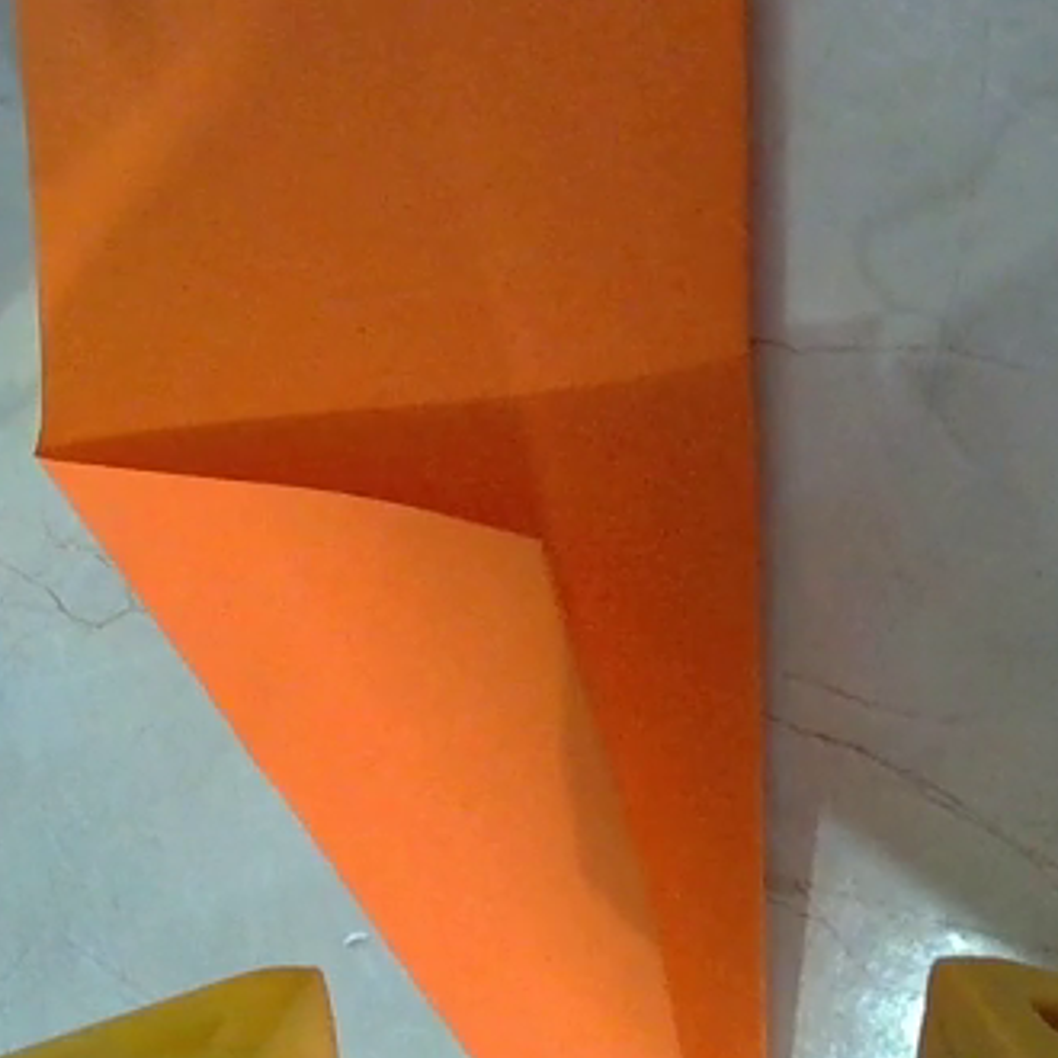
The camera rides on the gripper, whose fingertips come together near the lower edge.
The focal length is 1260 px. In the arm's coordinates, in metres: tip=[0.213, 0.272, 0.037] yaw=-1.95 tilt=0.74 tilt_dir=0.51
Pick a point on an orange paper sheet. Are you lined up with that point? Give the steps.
Orange paper sheet: pixel (386, 56)
Spot straight below the gripper: (793, 936)
Error right in the picture: about -0.042 m
Error up in the picture: about 0.087 m
Picture right, in the arm's axes = (cos(yaw), sin(yaw)) = (cos(-1.95), sin(-1.95)) = (-0.370, -0.929)
Picture up, in the arm's axes = (-sin(yaw), cos(yaw)) = (0.929, -0.370)
Move = error right * picture right + error up * picture up = -0.042 * (-0.370, -0.929) + 0.087 * (0.929, -0.370) = (0.096, 0.007) m
New position = tip + move = (0.213, 0.272) + (0.096, 0.007) = (0.309, 0.279) m
Length of the move = sqrt(0.096^2 + 0.007^2) = 0.096 m
Lined up (within 0.02 m)? 0.096 >= 0.02, so no
